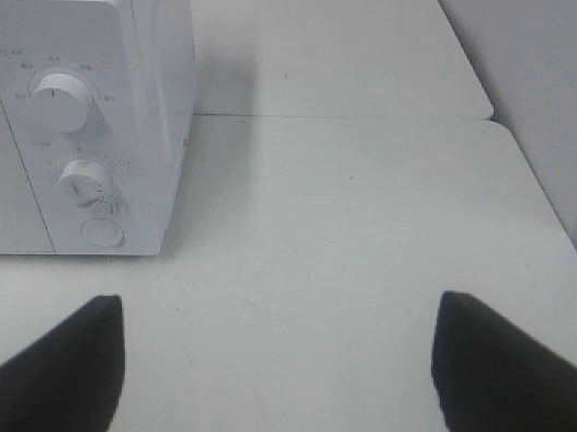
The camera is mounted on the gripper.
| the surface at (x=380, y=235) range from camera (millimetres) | 545 |
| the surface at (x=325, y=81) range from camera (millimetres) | 749 |
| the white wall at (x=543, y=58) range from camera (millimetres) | 607 |
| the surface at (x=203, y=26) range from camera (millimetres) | 850 |
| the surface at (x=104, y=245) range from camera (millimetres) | 482 |
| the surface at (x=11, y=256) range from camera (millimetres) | 509 |
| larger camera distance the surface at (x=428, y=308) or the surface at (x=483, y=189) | surface at (x=483, y=189) |
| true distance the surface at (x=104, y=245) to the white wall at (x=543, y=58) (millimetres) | 501 |
